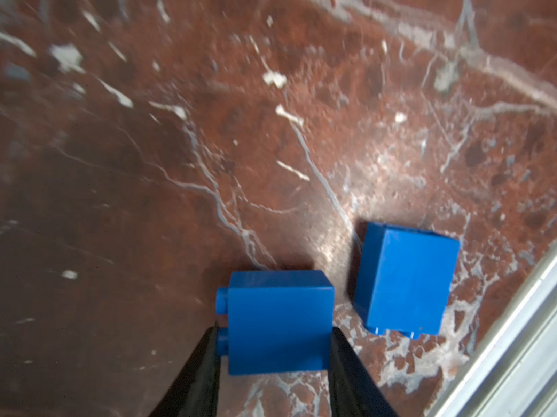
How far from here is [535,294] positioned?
0.378 ft

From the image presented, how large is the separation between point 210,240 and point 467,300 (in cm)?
12.5

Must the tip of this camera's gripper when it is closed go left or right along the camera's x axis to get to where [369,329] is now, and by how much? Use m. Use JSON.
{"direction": "right", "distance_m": 0.039}

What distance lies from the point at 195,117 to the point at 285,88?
0.127 feet

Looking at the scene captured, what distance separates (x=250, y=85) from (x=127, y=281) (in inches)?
3.75

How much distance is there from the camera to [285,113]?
98 mm

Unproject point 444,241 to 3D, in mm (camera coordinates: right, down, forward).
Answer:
(65, 12, 93)

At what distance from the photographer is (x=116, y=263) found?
0.331 feet

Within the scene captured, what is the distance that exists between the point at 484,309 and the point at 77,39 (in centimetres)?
21.0

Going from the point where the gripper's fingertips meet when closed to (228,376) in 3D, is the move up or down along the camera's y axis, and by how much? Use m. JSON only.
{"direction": "down", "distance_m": 0.025}

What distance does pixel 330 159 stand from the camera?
0.333ft

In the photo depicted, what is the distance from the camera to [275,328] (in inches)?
3.35

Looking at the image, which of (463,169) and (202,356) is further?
(463,169)

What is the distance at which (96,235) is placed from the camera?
0.099 metres

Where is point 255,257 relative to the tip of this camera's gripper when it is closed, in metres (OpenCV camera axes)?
(-0.009, -0.030, 0.009)

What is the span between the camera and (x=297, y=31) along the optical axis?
0.094 m

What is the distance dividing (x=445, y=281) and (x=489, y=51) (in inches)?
3.68

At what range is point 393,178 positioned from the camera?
10.4cm

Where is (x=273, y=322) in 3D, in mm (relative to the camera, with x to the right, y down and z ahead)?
(-2, 39, 85)

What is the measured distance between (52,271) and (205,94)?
0.318 ft

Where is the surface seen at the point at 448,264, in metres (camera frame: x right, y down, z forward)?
(0.068, 0.021, 0.095)

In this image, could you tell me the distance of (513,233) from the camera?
0.366 ft

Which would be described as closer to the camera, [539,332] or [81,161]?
[81,161]

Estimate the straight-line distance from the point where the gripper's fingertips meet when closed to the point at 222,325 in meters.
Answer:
0.027
